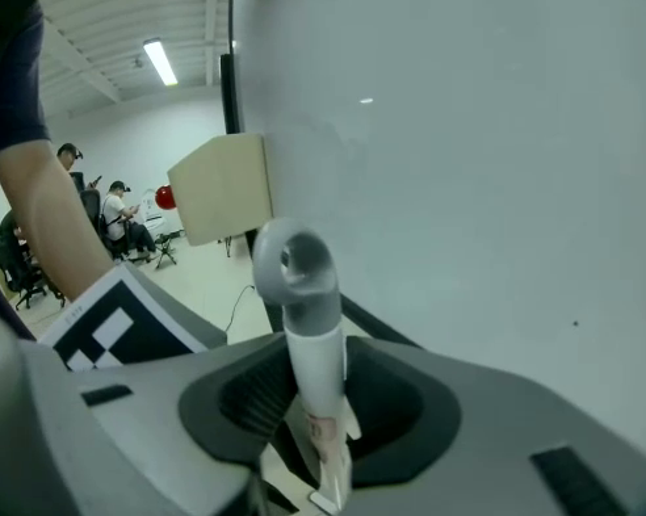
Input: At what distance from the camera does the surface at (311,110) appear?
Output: From where the picture was taken, the surface at (311,110) is about 10.9 cm away.
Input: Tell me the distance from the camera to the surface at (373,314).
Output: In camera coordinates, the surface at (373,314) has a depth of 13.3 cm.
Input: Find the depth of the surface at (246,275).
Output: Relative to the camera, the surface at (246,275) sits at a depth of 195.6 cm.
